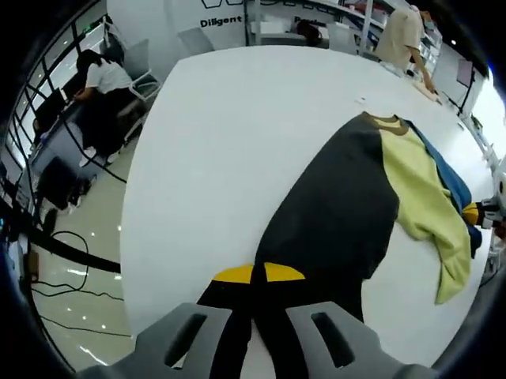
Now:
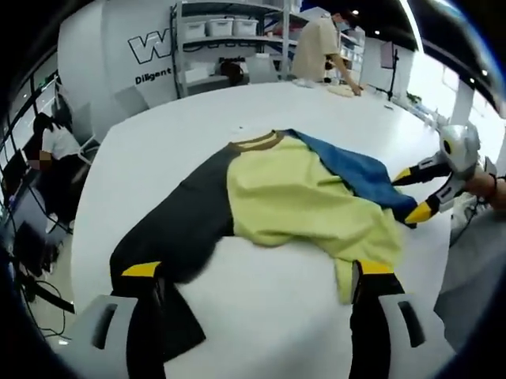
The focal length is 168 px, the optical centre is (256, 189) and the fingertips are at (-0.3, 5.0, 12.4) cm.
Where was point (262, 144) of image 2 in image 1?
[394, 128]
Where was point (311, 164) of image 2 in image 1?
[433, 169]
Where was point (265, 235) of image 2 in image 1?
[416, 228]
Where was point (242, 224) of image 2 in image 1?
[404, 211]
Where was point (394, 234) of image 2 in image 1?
[469, 257]
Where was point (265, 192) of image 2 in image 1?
[415, 185]
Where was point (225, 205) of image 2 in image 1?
[388, 187]
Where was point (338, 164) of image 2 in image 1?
[447, 178]
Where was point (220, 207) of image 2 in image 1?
[384, 187]
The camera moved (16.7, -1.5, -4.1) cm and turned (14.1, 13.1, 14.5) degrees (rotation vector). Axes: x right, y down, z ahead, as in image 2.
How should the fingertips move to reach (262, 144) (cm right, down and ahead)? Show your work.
Match in image 1: (394, 128)
Lens distortion: too large to triangulate
Depth ≈ 34.8 cm
Right of the camera ≈ 1.1 cm
Down from the camera ≈ -9.5 cm
From the fingertips = (right, down, depth) - fingertips = (1.1, -9.5, 34.8) - (-0.3, 5.0, 12.4) = (1.4, -14.5, 22.4) cm
Between the fingers? no
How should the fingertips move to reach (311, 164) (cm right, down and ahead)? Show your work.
Match in image 1: (433, 169)
Lens distortion: too large to triangulate
Depth ≈ 30.9 cm
Right of the camera ≈ 10.6 cm
Down from the camera ≈ -4.8 cm
From the fingertips = (right, down, depth) - fingertips = (10.6, -4.8, 30.9) - (-0.3, 5.0, 12.4) = (10.9, -9.8, 18.5) cm
Between the fingers? no
